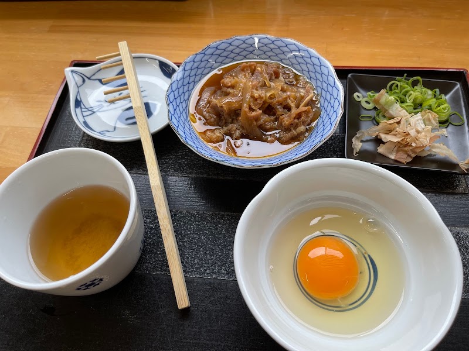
Query: Is the simmered beef dish near (258, 104) nearer to the point the photo was taken from than the yellow tea in cup near (76, 230)?
A: No B: Yes
Result: A
Query: Which one is closer to the lens, the blue and white patterned bowl near (256, 52) or point (397, 146), in this image?
A: point (397, 146) B: the blue and white patterned bowl near (256, 52)
Result: A
Query: Looking at this photo, what's the depth of point (405, 10)?
A: 185.3cm B: 92.9cm C: 46.6cm D: 23.3cm
Result: C
Query: How far off is point (102, 182) from whoever took this picture?
A: 31.3cm B: 62.2cm C: 123.8cm
Result: A
Query: Let me check the distance from the yellow tea in cup near (76, 230) to point (405, 10).
A: 52.0cm B: 36.5cm C: 73.9cm D: 25.7cm
Result: B
Query: What's the depth to point (210, 253)?
A: 56.2cm B: 9.8cm C: 31.4cm D: 17.6cm
Result: C
